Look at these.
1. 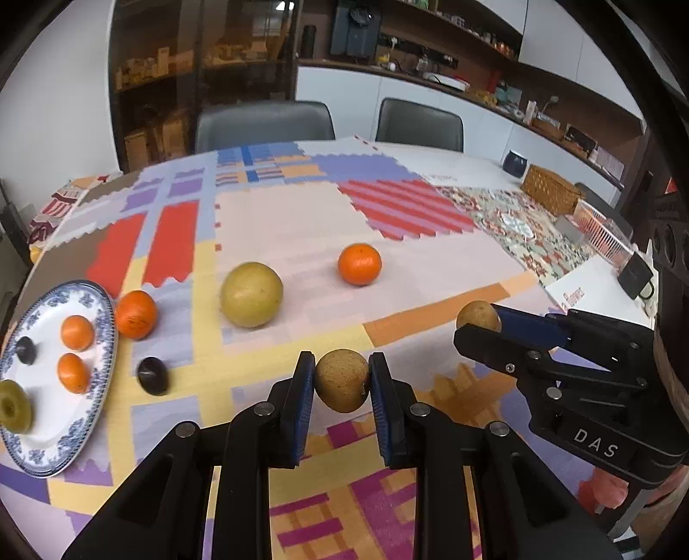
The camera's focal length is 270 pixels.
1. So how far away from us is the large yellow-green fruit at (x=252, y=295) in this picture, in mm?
Approximately 176 mm.
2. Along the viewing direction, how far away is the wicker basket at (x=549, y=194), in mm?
Approximately 538 mm.
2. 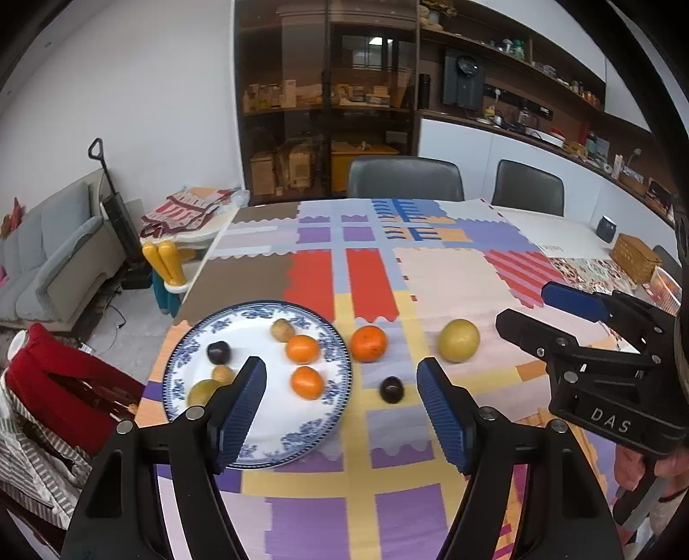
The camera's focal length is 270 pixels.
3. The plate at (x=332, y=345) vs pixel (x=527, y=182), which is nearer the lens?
The plate at (x=332, y=345).
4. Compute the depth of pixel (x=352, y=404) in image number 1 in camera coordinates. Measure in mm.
Approximately 106 mm.
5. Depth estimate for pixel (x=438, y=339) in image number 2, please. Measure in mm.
Approximately 287 mm.
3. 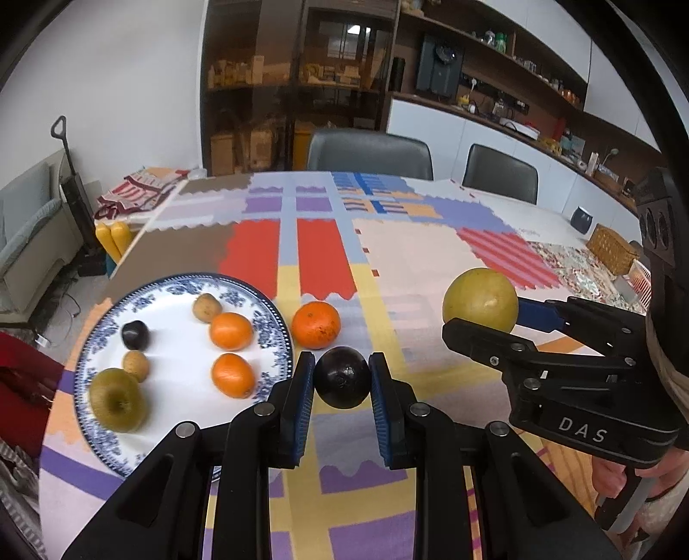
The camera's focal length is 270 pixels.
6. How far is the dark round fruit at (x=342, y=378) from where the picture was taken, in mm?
Approximately 102 mm.
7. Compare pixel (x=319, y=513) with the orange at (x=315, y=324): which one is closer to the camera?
Pixel (x=319, y=513).
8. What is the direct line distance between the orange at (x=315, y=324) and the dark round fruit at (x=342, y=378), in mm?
Approximately 107 mm.
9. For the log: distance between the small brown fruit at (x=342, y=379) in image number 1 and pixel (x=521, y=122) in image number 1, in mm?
Approximately 2124 mm.
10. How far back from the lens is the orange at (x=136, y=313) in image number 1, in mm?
Approximately 159 mm.
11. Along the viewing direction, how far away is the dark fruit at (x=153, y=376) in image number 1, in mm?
Approximately 139 mm.
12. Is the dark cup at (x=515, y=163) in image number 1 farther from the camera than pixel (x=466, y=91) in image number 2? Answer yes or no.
No.
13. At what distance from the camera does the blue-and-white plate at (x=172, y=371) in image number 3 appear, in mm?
Approximately 182 mm.
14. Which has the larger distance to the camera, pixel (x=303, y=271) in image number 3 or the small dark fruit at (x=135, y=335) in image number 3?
Pixel (x=303, y=271) in image number 3.
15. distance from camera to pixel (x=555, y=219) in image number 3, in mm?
Approximately 704 mm.
